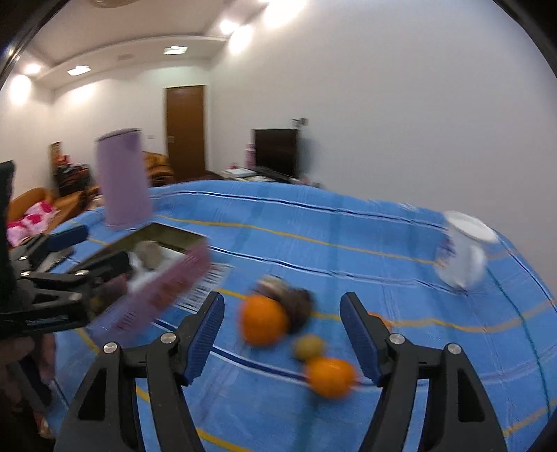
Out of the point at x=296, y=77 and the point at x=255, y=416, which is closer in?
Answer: the point at x=255, y=416
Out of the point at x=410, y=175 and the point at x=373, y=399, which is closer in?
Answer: the point at x=373, y=399
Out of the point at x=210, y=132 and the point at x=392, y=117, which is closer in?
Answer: the point at x=392, y=117
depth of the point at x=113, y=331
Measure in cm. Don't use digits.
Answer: fourteen centimetres
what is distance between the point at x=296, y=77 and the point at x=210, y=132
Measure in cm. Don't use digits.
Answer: two hundred seventy-six centimetres
